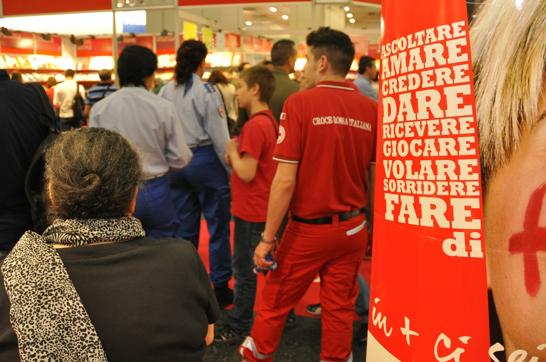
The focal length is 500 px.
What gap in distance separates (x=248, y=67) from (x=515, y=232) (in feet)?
6.89

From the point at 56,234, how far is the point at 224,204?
7.05 ft

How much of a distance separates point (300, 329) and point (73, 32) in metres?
11.5

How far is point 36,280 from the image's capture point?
3.50 feet

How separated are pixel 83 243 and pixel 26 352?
0.81ft

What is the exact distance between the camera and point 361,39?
25.9 ft

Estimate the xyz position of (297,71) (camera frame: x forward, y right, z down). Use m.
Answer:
(6.63, 0.33, -1.47)

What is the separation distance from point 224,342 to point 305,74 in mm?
1618

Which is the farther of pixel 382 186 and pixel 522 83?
pixel 382 186

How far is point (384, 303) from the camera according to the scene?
1.42 metres

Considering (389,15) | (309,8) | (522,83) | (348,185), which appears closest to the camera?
(522,83)

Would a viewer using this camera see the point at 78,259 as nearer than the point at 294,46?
Yes

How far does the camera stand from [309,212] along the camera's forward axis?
2168 mm

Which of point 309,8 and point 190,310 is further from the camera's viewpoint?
point 309,8

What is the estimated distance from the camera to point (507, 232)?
45.5 inches

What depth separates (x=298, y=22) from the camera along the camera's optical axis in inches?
529

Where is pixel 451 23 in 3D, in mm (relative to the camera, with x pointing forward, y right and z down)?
(1180, 432, -382)

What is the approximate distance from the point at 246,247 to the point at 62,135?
1709 millimetres

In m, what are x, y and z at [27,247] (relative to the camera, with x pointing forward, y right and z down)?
(1.12, -0.54, 0.15)

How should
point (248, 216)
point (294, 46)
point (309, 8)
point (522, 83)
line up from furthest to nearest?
point (309, 8)
point (294, 46)
point (248, 216)
point (522, 83)

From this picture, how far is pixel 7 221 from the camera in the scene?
223 cm

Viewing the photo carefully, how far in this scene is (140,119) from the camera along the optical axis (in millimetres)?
2603

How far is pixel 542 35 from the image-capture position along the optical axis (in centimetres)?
110
